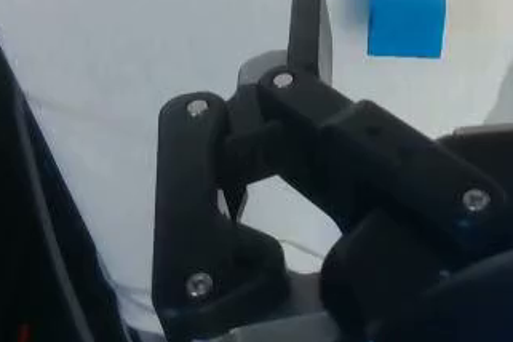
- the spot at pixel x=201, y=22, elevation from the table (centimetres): 0.0
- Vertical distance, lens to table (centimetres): 52.4
